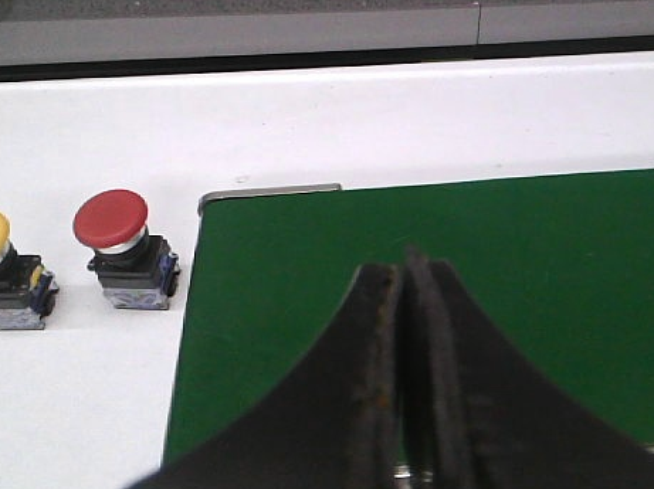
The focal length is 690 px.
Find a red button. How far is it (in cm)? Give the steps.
Location: (109, 218)
Endpoints: (75, 218), (146, 218)
Size in the image = 146 - 75 = 71 px
True size ~ 3.7 cm
Depth = focal length * true size / size in the image = 690 * 3.7 / 71 = 36.0 cm
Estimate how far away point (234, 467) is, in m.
0.058
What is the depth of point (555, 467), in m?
0.059
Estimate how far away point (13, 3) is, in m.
0.514
